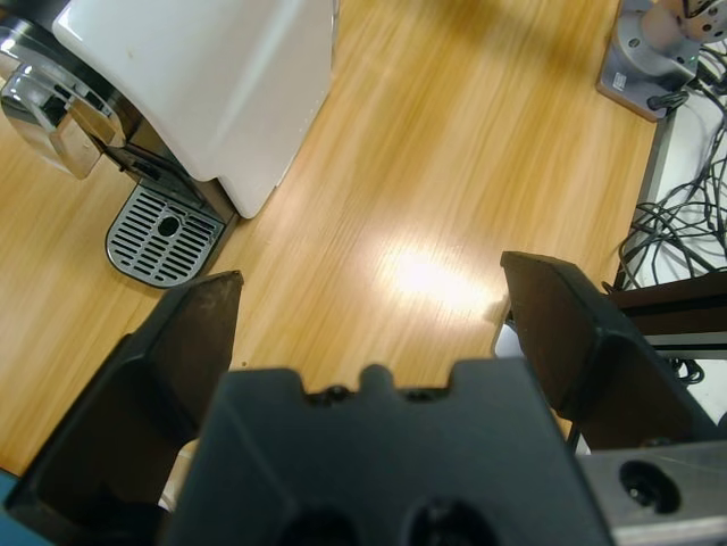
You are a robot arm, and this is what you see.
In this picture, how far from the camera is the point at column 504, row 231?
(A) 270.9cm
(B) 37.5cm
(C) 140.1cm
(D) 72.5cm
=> (B)
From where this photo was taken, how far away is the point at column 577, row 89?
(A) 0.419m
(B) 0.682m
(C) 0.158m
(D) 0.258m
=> (A)
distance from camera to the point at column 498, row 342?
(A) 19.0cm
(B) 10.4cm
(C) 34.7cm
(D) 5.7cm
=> (C)
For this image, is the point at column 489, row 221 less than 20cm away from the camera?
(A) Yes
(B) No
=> (B)
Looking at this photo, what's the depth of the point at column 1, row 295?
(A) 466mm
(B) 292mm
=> (B)
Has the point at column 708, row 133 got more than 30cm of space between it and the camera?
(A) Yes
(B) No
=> (A)
